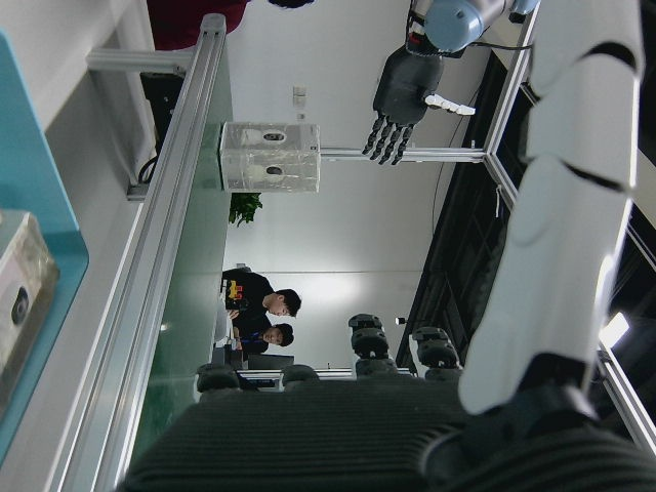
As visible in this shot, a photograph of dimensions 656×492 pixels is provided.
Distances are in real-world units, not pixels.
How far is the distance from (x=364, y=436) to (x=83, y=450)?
282mm

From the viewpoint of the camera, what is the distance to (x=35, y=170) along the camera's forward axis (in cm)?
41.3

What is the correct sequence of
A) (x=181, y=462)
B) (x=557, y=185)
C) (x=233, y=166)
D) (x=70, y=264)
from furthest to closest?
1. (x=233, y=166)
2. (x=70, y=264)
3. (x=557, y=185)
4. (x=181, y=462)

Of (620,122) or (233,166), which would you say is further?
(233,166)

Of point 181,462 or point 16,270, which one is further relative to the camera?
point 16,270

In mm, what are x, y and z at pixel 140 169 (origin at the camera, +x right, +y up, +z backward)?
(-398, 169, -1004)

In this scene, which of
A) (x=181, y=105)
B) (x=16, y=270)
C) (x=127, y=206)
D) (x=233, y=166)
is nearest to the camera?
(x=16, y=270)

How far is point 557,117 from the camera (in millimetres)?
166

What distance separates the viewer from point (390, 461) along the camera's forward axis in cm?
9.0

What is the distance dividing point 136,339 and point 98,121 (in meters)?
0.56

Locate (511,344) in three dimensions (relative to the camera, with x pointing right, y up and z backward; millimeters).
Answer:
(48, -25, -126)

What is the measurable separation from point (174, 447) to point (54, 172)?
0.40 meters

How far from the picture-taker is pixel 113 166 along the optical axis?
2.840ft

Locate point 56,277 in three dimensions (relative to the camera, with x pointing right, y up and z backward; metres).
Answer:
(-0.254, -0.026, -0.443)

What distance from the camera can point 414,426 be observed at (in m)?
0.10

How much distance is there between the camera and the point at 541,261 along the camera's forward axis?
13.7cm

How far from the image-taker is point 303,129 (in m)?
0.93

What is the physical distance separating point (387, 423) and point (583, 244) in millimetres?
79

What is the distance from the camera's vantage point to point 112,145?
2.817 ft

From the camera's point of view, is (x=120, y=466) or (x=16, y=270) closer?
(x=120, y=466)

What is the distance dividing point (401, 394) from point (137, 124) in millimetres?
1040

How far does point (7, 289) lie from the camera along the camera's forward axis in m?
0.36
